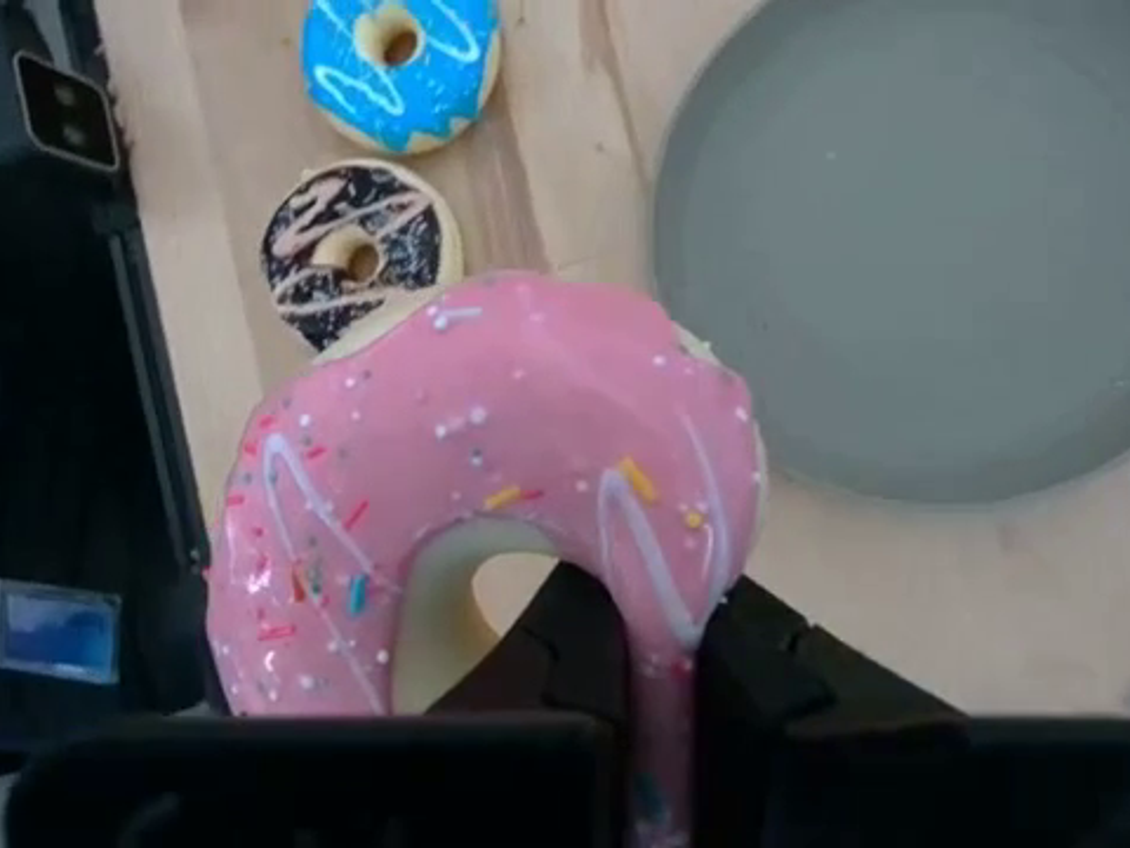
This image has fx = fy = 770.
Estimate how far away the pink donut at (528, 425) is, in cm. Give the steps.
Physical span ≈ 6.0 cm
Edges: (232, 476), (728, 588)
Span in pixels = √((728 - 232)² + (588 - 476)²) = 508 px
Distance from the camera = focal length · physical span / span in pixels = 770 · 6.0 / 508 = 9.1 cm
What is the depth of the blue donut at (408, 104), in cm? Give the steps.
Physical span ≈ 7.7 cm
Edges: (304, 76), (493, 76)
Span in pixels = 493 - 304 = 189 px
Distance from the camera = focal length · physical span / span in pixels = 770 · 7.7 / 189 = 31.4 cm
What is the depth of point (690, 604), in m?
0.077
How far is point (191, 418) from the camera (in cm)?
34.8
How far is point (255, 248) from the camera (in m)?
0.340
